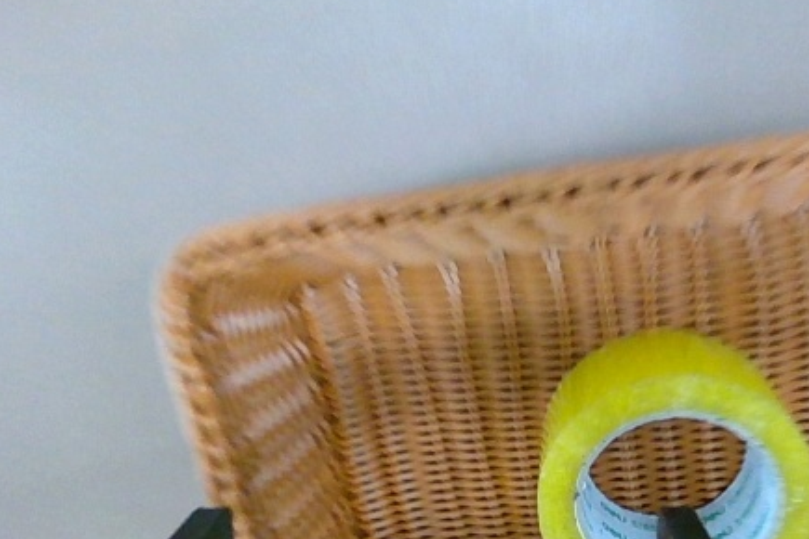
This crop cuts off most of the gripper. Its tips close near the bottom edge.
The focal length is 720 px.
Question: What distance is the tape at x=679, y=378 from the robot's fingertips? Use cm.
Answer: 13.1cm

